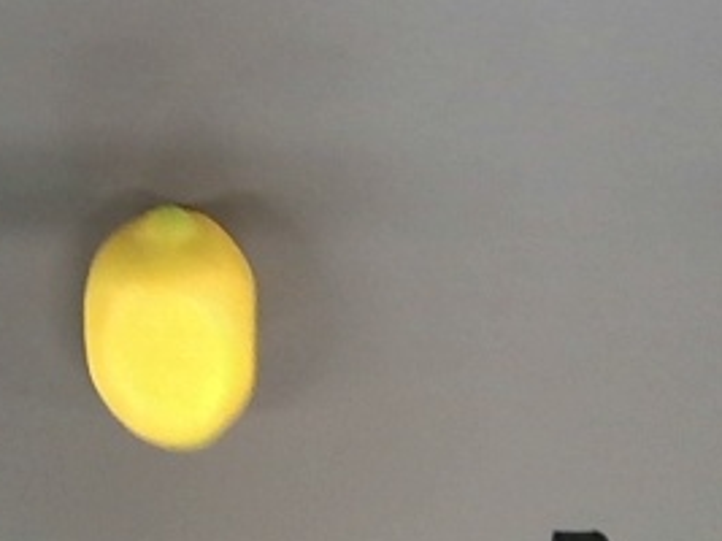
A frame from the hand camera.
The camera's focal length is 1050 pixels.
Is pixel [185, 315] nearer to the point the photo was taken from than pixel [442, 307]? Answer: yes
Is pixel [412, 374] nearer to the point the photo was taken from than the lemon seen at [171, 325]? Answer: no
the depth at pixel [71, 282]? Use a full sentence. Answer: From where the picture was taken, pixel [71, 282] is about 40.0 centimetres away.
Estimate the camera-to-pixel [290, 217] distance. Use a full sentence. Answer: The distance from the camera to pixel [290, 217] is 39.2 centimetres.
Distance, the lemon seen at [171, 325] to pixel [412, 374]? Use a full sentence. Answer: The straight-line distance between the lemon seen at [171, 325] and pixel [412, 374] is 11.3 centimetres.
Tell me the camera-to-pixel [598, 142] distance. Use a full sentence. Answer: Pixel [598, 142] has a depth from the camera of 38.5 centimetres.
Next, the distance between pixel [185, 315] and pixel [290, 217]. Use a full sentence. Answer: The straight-line distance between pixel [185, 315] and pixel [290, 217] is 6.3 centimetres.
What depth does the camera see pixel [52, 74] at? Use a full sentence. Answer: Relative to the camera, pixel [52, 74] sits at a depth of 36.4 centimetres.
